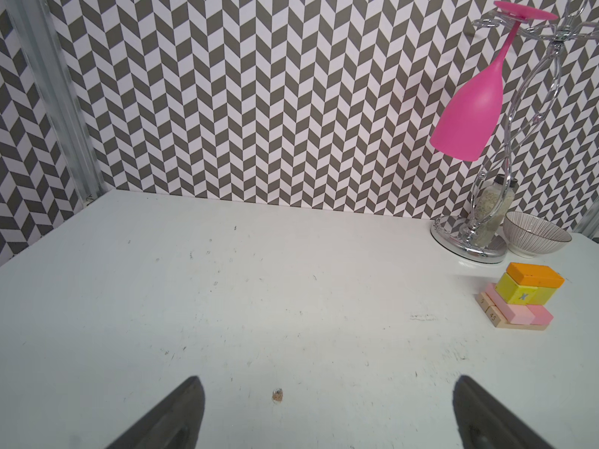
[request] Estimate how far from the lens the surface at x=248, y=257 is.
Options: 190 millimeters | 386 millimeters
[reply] 386 millimeters
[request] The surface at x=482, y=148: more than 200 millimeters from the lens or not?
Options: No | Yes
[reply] Yes
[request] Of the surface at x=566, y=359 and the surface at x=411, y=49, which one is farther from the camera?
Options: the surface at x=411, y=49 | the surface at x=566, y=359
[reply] the surface at x=411, y=49
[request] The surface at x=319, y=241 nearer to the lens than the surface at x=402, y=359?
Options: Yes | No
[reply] No
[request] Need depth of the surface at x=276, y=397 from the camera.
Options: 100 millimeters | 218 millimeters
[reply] 218 millimeters
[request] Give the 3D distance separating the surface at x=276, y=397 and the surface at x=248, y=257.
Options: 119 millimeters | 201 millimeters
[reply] 201 millimeters
